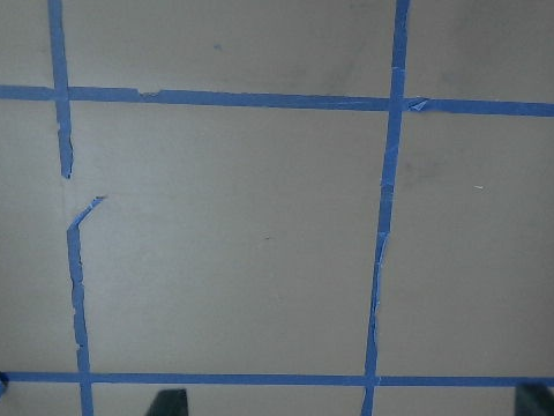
In this picture, how far from the camera is the spot at pixel (517, 328)? Roughly is fine. About 45 centimeters.
How far would I have to move to get from the spot at pixel (517, 328) to the spot at pixel (43, 268) in a straight line? Roughly is fine. About 40 centimeters.
What distance separates the spot at pixel (43, 268) from the camera? Roughly is fine. About 44 centimeters.
Which is at less depth: the spot at pixel (192, 9) or the spot at pixel (148, 343)? The spot at pixel (192, 9).
Which of these is closer to the viewer: the spot at pixel (392, 386) or the spot at pixel (386, 64)? The spot at pixel (386, 64).
